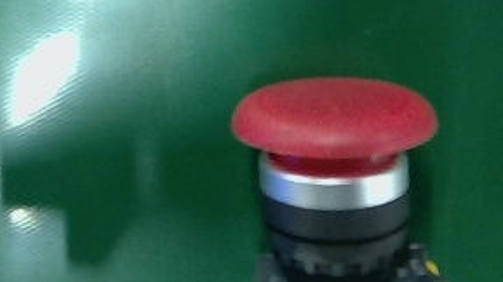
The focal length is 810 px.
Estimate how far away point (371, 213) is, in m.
0.17
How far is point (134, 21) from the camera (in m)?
0.18
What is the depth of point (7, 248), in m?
0.18
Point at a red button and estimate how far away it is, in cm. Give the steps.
Pixel: (310, 117)
Opposite edges: (234, 119), (435, 119)
Span in pixels = 435 − 234 = 201 px
Real span ≈ 4.4 cm
Depth = focal length × real span ÷ span in pixels = 810 × 4.4 ÷ 201 = 17.7 cm
